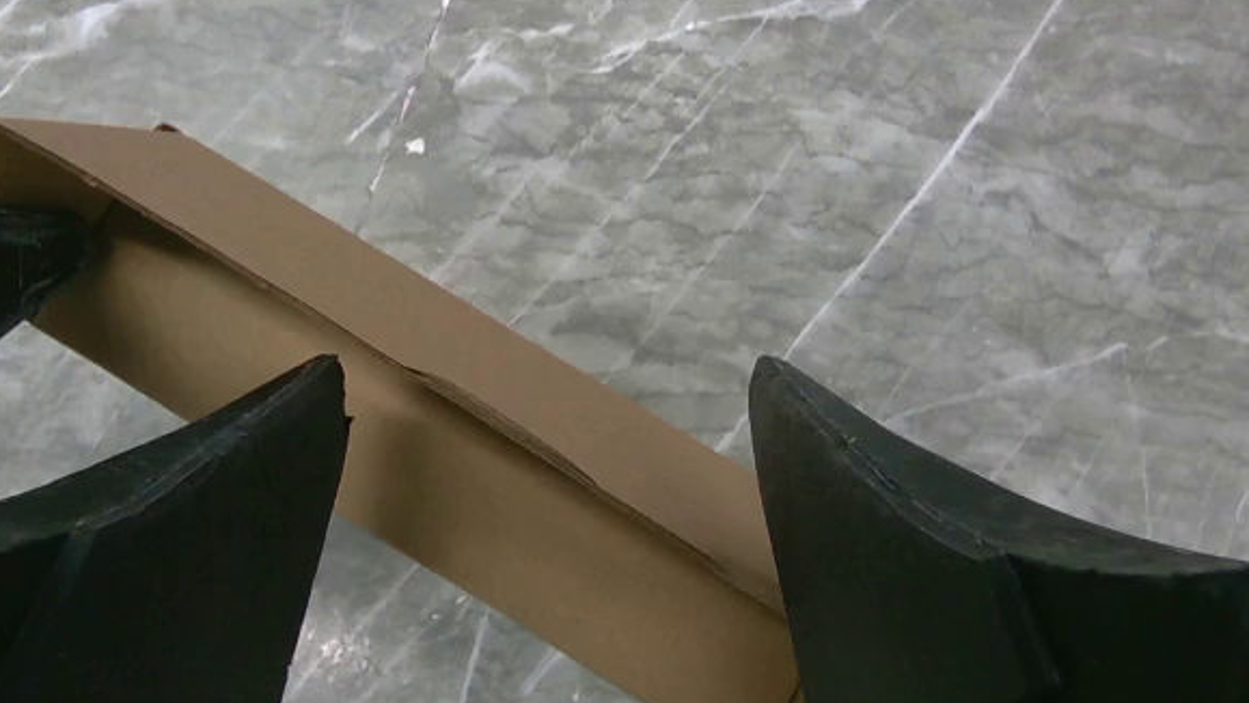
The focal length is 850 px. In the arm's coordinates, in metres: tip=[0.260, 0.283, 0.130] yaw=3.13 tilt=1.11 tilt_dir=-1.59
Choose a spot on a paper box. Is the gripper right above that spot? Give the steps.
Paper box: at (279, 281)
Spot straight below the gripper: (554, 425)
Offset right in the image ~ -0.050 m
Offset up in the image ~ 0.019 m
Image right, in the arm's axes = (cos(yaw), sin(yaw)) = (cos(3.13), sin(3.13)) = (-1.000, 0.012)
Image up, in the arm's axes = (-sin(yaw), cos(yaw)) = (-0.012, -1.000)
Move = offset right * image right + offset up * image up = -0.050 * (-1.000, 0.012) + 0.019 * (-0.012, -1.000) = (0.050, -0.020) m
New position = tip + move = (0.260, 0.283) + (0.050, -0.020) = (0.310, 0.263) m
Length of the move = sqrt(0.050**2 + (-0.020)**2) = 0.054 m
Lined up (within 0.02 m)? 0.054 >= 0.02, so no
